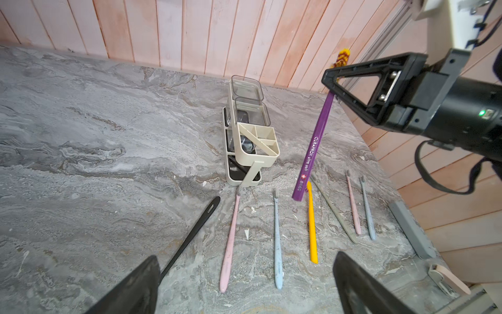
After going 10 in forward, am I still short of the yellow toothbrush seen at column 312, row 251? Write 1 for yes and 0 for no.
0
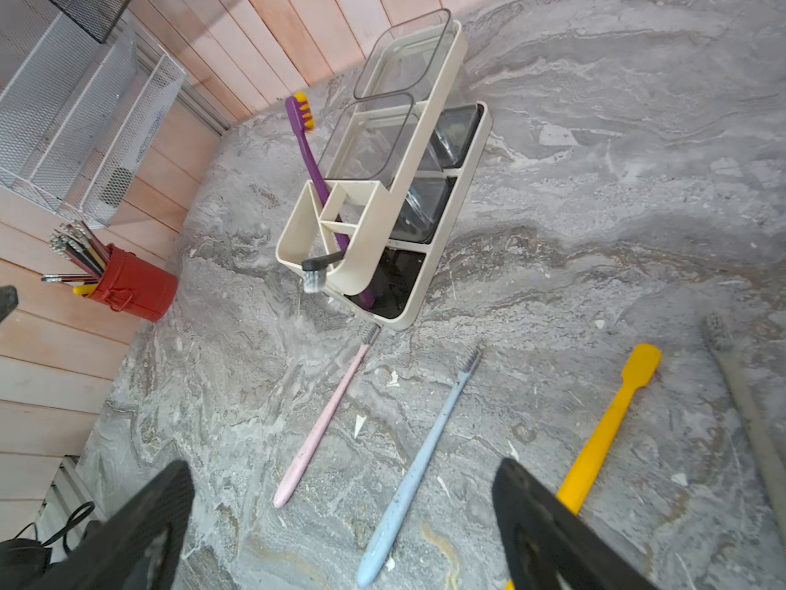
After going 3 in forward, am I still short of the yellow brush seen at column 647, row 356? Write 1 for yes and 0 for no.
1
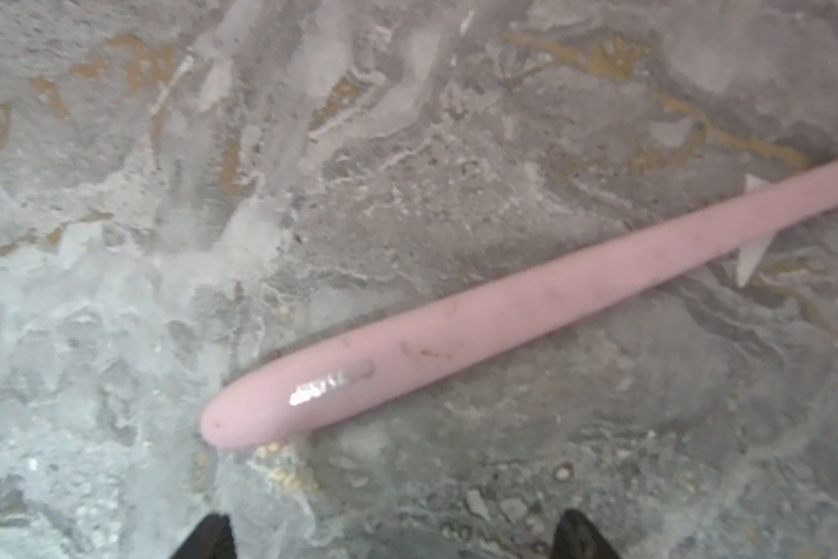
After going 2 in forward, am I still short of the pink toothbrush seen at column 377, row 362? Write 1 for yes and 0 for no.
0
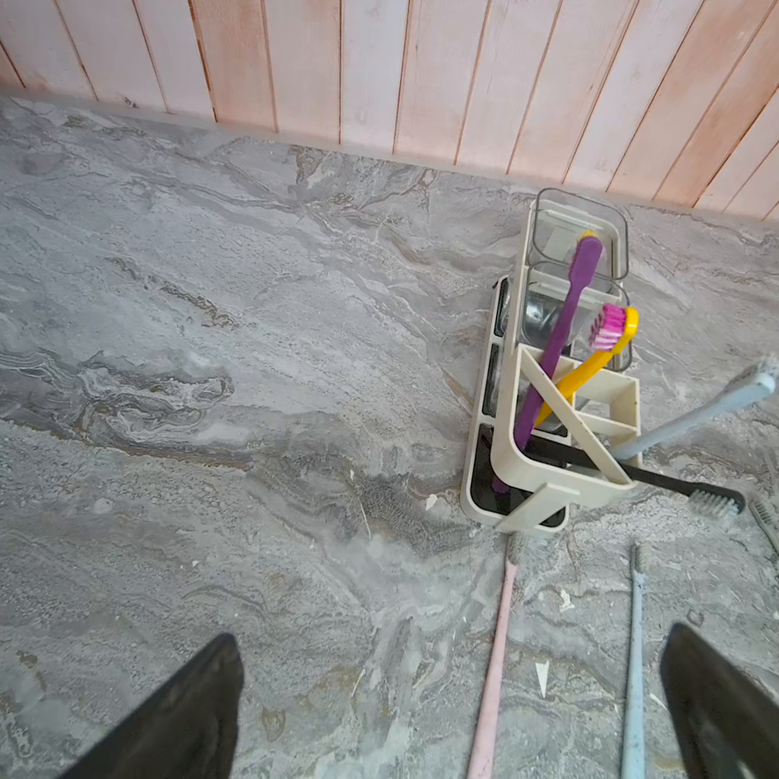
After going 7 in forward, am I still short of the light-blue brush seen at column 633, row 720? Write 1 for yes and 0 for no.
0
